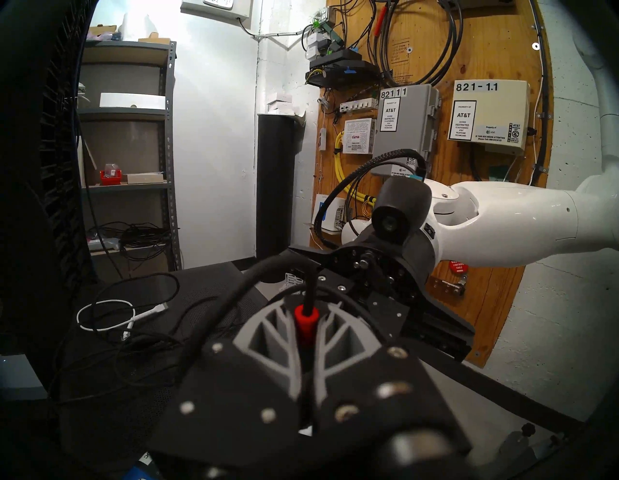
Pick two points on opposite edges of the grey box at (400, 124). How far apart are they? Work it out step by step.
True span: about 24.3 cm
Edge pixels: (376, 122), (435, 129)
Apparent span = sqrt((435 - 376)^2 + (129 - 122)^2) = 59 px
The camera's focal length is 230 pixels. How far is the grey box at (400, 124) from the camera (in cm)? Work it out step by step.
Distance = focal length * true span / apparent span = 230 * 24.3 / 59 = 94.7 cm
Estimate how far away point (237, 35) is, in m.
1.43
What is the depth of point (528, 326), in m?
0.75
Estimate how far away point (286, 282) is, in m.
1.78
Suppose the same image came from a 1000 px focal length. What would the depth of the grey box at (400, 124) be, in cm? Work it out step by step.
Distance = focal length * true span / apparent span = 1000 * 24.3 / 59 = 411.9 cm
